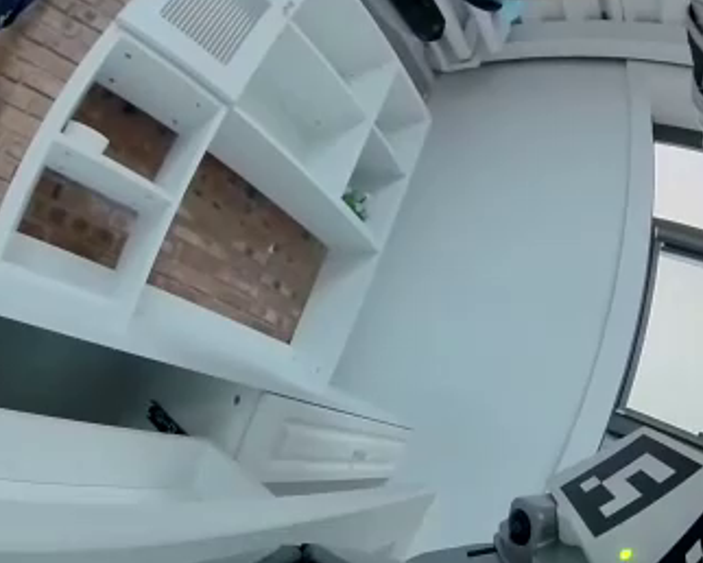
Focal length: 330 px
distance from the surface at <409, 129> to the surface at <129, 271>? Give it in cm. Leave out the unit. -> 121.9
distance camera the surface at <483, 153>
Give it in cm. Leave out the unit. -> 162.1
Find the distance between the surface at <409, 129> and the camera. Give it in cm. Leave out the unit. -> 142.8
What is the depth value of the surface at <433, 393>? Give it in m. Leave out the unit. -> 1.220
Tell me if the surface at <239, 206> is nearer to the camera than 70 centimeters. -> No.
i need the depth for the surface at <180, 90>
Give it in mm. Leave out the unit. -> 676
